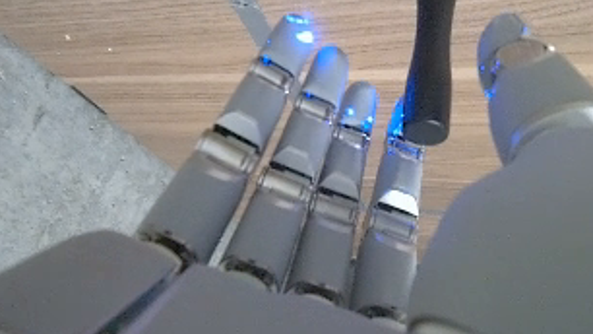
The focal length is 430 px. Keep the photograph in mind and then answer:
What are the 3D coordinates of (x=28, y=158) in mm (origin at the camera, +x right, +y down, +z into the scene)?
(-228, -5, 410)

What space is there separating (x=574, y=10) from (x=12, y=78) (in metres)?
0.424

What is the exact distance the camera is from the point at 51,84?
429mm

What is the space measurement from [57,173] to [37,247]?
6.4 cm

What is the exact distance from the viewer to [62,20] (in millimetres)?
352

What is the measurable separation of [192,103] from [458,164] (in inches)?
10.11

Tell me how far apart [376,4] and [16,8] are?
0.874 feet

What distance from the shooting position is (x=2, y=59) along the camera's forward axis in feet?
1.282

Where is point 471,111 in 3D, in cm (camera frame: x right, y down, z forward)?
(14.1, -4.0, 32.9)

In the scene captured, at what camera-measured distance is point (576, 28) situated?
0.779 ft

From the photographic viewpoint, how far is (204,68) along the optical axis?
365mm

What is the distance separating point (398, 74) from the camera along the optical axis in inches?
12.30

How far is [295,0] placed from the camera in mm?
276

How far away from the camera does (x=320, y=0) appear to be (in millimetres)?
270

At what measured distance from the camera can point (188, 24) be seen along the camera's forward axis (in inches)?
12.64

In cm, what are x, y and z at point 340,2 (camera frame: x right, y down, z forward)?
(2.9, -9.2, 26.8)
